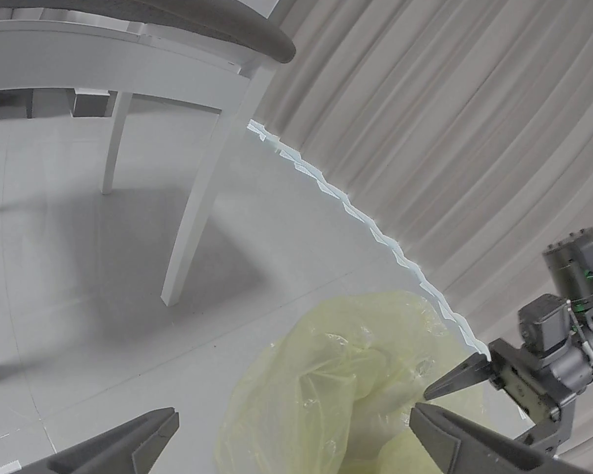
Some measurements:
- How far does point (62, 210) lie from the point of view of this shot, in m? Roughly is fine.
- 0.44 metres
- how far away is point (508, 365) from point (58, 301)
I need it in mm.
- 593 millimetres
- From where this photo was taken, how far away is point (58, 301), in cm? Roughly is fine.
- 31 centimetres
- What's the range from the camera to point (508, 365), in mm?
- 155 millimetres
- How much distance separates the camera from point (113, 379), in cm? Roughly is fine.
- 28 centimetres
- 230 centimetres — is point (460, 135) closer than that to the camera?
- Yep
